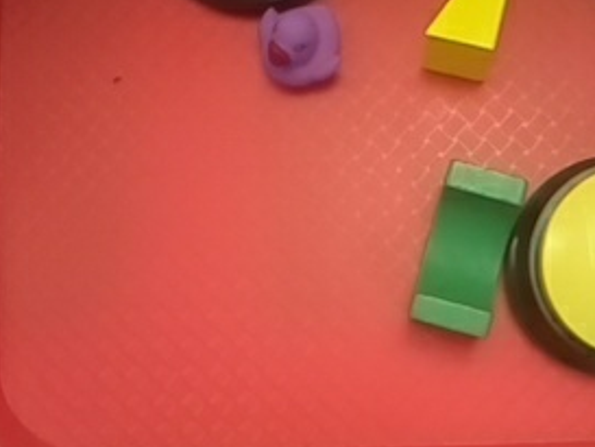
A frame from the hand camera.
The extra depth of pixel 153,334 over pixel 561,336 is 40 millimeters.
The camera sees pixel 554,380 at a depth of 272 millimeters.
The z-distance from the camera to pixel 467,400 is 275 millimeters.
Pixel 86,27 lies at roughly 323 millimeters from the camera.
